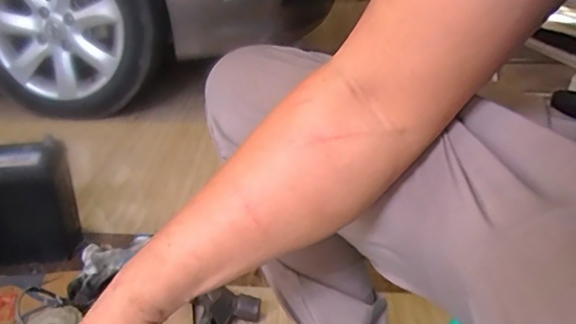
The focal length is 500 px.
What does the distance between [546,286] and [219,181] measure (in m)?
0.206

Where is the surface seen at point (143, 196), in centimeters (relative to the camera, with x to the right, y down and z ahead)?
(-34.9, 8.3, 116.5)

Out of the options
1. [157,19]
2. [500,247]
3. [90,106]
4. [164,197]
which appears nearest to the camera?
[500,247]

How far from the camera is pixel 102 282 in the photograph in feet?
2.589

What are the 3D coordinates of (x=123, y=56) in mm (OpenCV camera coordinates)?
(-547, -352, 1607)

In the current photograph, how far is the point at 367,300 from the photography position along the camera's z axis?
0.533 m

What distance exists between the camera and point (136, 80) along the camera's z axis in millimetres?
1645

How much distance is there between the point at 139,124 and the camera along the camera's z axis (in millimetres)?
1584

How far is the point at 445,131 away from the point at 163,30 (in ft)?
5.764

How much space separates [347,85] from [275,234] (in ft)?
0.375

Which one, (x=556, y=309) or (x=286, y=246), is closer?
(x=556, y=309)

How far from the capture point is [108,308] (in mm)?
326

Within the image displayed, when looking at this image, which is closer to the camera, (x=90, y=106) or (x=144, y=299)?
(x=144, y=299)

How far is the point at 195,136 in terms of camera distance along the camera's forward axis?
1551 millimetres

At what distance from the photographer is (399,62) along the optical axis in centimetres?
32.7

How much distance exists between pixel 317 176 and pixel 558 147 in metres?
0.139

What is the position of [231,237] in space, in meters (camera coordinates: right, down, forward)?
(-0.041, 0.053, 0.347)

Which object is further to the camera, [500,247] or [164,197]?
[164,197]

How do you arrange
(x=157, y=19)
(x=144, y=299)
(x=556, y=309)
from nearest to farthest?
1. (x=556, y=309)
2. (x=144, y=299)
3. (x=157, y=19)

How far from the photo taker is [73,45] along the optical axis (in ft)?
4.769

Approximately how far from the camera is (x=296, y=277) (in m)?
0.516

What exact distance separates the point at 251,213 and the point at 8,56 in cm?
145.4

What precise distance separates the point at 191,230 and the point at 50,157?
0.607 meters
